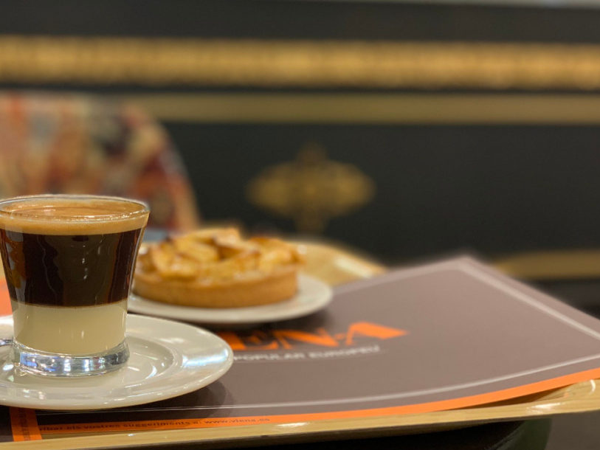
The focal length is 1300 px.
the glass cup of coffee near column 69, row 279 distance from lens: 580 millimeters
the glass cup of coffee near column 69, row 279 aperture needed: 56 millimeters
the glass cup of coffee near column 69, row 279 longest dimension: 80 millimeters
